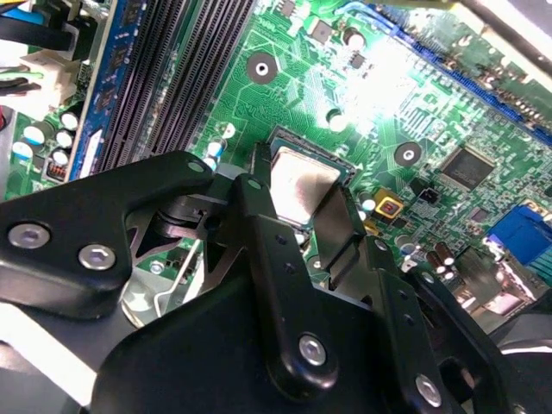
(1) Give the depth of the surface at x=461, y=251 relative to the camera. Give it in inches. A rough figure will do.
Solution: about 7 inches
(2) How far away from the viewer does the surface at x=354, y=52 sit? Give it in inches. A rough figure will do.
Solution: about 5 inches
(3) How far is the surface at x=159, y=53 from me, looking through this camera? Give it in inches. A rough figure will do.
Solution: about 5 inches
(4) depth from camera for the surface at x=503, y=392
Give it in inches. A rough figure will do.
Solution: about 3 inches
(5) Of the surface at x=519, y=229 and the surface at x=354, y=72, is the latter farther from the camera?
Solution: no
